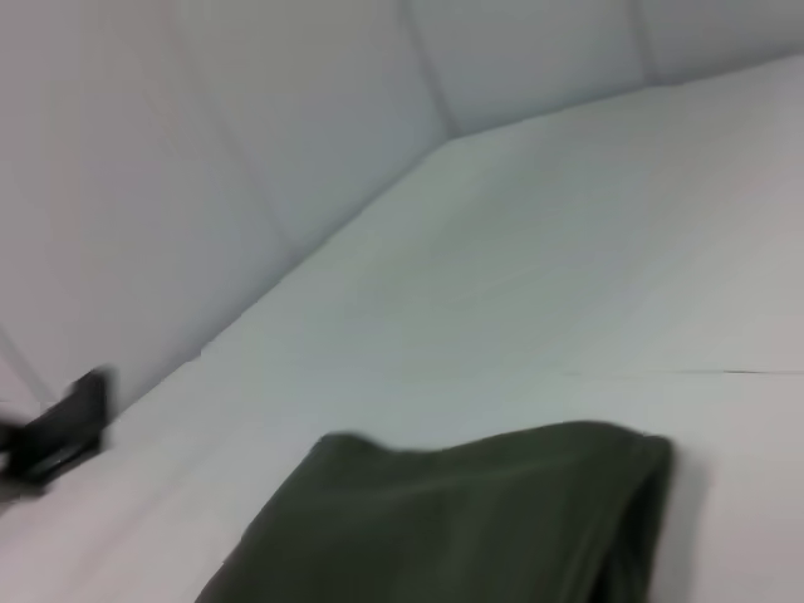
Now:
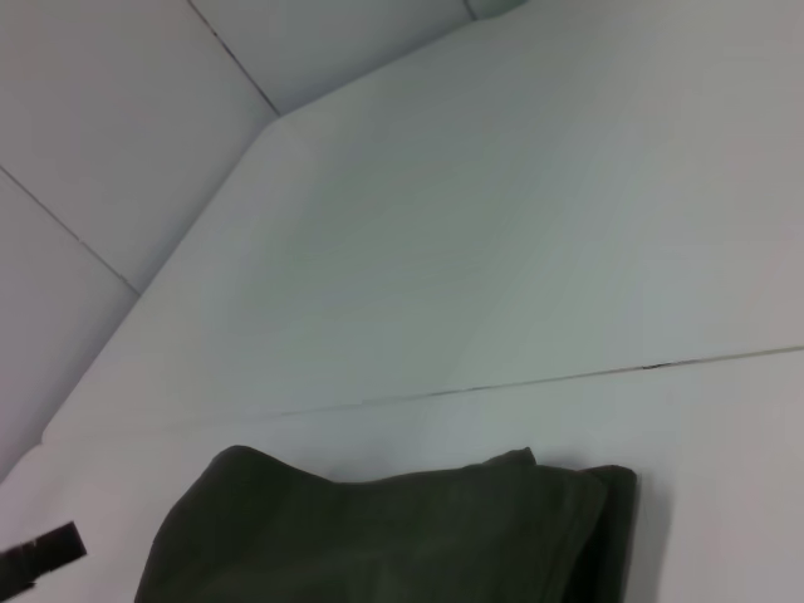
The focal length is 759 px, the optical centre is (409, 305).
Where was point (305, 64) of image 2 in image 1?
[493, 96]
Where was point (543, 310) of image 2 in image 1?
[646, 322]
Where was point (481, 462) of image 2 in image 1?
[563, 420]
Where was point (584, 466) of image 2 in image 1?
[646, 435]
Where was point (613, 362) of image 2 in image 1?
[693, 367]
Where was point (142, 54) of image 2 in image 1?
[359, 60]
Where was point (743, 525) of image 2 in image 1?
[758, 492]
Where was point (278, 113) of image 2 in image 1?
[459, 133]
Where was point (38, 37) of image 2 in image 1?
[283, 27]
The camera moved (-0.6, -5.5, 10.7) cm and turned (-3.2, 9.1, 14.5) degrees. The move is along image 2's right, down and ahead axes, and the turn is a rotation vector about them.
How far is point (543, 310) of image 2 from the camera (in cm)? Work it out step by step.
In image 1: (646, 322)
Lens distortion: small
With the camera's turn undone = (646, 322) rotated by (3.2, -9.1, -14.5) degrees = (512, 237)
Parallax in y = 237 - 310 = -73 px
Pixels from centre = 237 - 305 = -68 px
Depth = (focal length · move down - pixels from centre · move ahead) / parallax = (759 · (-5.5) - (-68) · 10.7) / (-73) = (-4174.5 - (-727.6)) / (-73) = -3446.9 / (-73) = 47.2 cm
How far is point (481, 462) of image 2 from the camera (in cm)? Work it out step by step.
In image 1: (563, 420)
Lens distortion: small
With the camera's turn undone = (563, 420) rotated by (3.2, -9.1, -14.5) degrees = (459, 349)
Parallax in y = 349 - 462 = -113 px
Pixels from centre = 349 - 305 = 44 px
Depth = (focal length · move down - pixels from centre · move ahead) / parallax = (759 · (-5.5) - 44 · 10.7) / (-113) = (-4174.5 - 470.8) / (-113) = -4645.3 / (-113) = 41.1 cm
